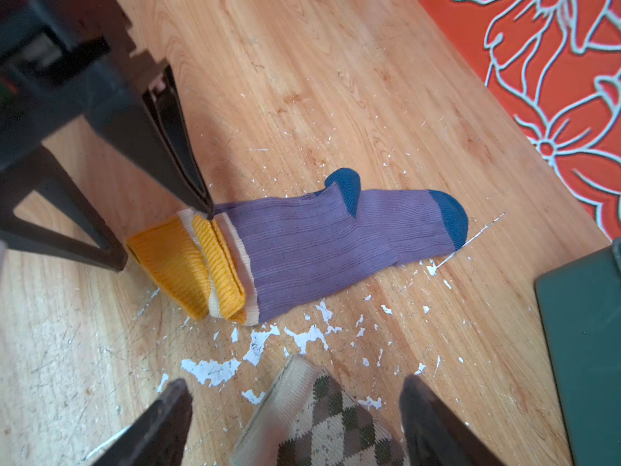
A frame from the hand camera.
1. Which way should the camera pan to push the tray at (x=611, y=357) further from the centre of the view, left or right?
Left
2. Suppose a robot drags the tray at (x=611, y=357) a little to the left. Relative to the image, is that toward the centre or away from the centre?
Toward the centre
